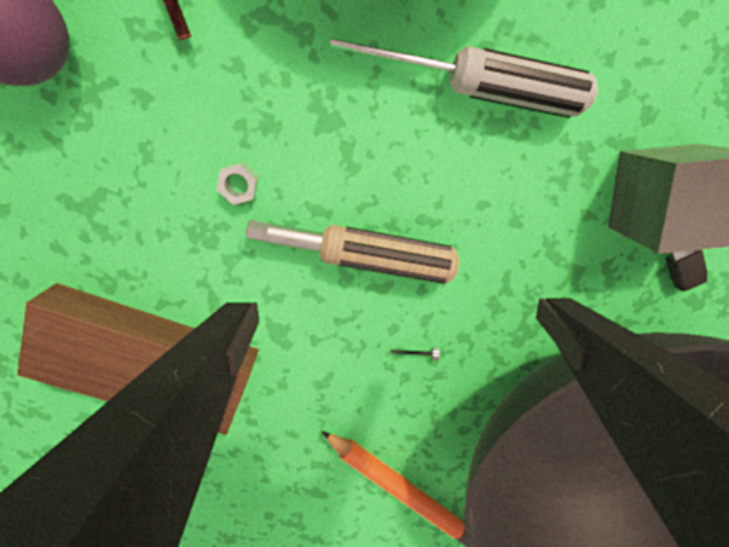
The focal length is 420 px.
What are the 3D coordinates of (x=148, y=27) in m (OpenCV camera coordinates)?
(-0.088, -0.101, 0.170)

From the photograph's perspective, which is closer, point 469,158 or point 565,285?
point 469,158

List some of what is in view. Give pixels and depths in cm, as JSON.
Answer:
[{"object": "block", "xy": [101, 345], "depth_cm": 20.3}, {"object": "bolt", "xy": [417, 352], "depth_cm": 23.2}, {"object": "nut", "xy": [229, 191], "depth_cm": 19.2}, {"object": "cube", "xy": [672, 197], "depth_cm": 16.7}, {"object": "ball", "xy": [32, 42], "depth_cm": 14.5}, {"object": "screwdriver", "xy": [366, 249], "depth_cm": 19.1}]

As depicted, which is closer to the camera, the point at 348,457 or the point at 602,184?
the point at 602,184

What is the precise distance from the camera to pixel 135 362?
20.7 cm

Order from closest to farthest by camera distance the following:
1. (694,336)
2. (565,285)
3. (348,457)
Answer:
(694,336) < (565,285) < (348,457)

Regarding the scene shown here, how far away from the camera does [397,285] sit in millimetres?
220

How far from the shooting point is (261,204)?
201 millimetres

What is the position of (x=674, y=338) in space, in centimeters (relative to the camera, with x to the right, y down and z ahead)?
(13.1, 2.7, 17.6)

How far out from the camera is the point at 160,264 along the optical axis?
0.694ft

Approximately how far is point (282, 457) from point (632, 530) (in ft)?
0.731

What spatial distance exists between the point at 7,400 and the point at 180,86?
0.692 ft

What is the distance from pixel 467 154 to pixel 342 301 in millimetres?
97

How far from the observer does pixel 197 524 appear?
0.289 metres

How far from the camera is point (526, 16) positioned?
0.567 ft

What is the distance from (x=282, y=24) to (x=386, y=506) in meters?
0.292

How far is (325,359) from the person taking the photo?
9.36 inches

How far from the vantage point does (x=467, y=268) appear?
21.8cm
